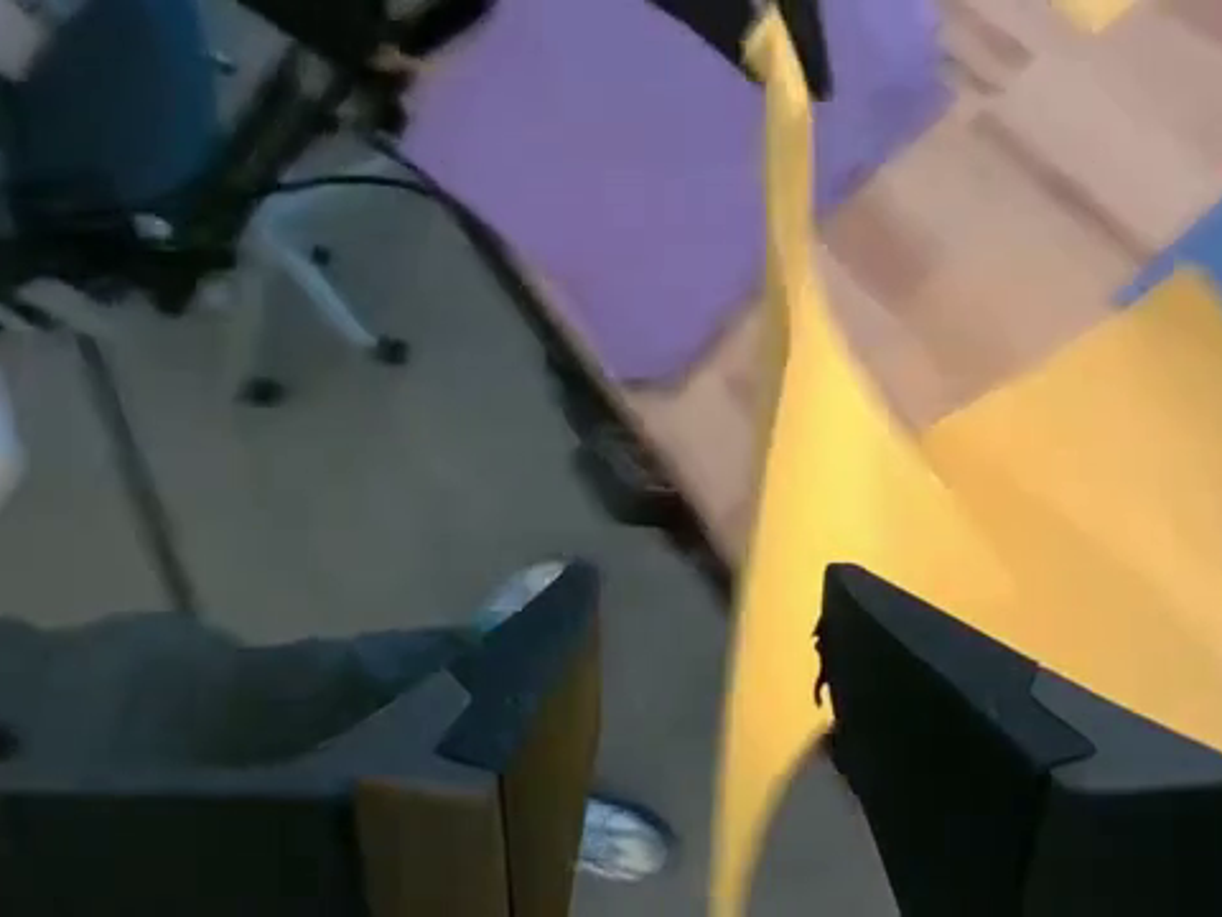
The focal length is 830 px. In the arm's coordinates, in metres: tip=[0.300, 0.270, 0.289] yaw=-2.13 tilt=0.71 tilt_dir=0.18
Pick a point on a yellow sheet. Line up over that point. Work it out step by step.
Yellow sheet: at (1139, 518)
Where the gripper would land: (1004, 585)
Error right in the picture ≈ 0.054 m
Error up in the picture ≈ 0.028 m
Picture right, in the arm's axes = (cos(yaw), sin(yaw)) = (cos(-2.13), sin(-2.13)) = (-0.531, -0.848)
Picture up, in the arm's axes = (-sin(yaw), cos(yaw)) = (0.848, -0.531)
Move = error right × picture right + error up × picture up = 0.054 × (-0.531, -0.848) + 0.028 × (0.848, -0.531) = (-0.005, -0.061) m
New position = tip + move = (0.300, 0.270) + (-0.005, -0.061) = (0.295, 0.209) m
Distance to move = √((-0.005)² + (-0.061)²) = 0.061 m
Lined up before the move (within 0.02 m)? 0.061 ≥ 0.02, so no
